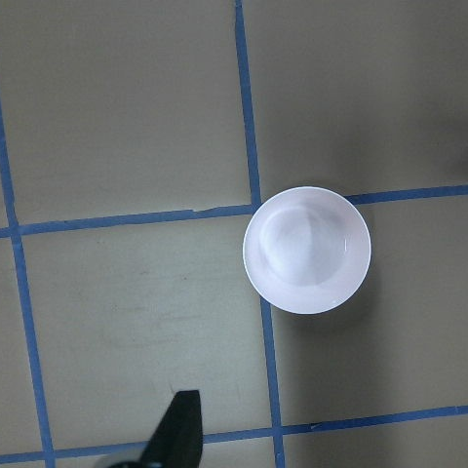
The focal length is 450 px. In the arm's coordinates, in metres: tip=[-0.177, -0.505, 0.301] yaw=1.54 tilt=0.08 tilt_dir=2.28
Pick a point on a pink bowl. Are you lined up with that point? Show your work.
Pink bowl: pixel (307, 250)
Going straight down, the gripper lands at: (298, 274)
Offset right in the image ≈ 0.010 m
Offset up in the image ≈ 0.025 m
Image right, in the arm's axes = (cos(yaw), sin(yaw)) = (cos(1.54), sin(1.54)) = (0.031, 1.000)
Image up, in the arm's axes = (-sin(yaw), cos(yaw)) = (-1.000, 0.031)
Move = offset right × image right + offset up × image up = 0.010 × (0.031, 1.000) + 0.025 × (-1.000, 0.031) = (-0.025, 0.011) m
Target = tip + move = (-0.177, -0.505) + (-0.025, 0.011) = (-0.202, -0.494) m
Length of the move = √((-0.025)² + 0.011²) = 0.027 m
Lined up (within 0.02 m)? 0.027 ≥ 0.02, so no
